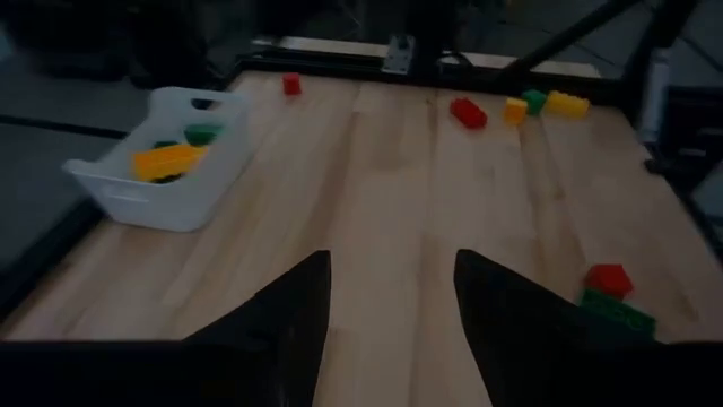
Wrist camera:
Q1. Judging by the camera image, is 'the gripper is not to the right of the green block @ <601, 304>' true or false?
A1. True.

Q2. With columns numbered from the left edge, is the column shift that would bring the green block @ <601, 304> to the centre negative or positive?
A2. Negative.

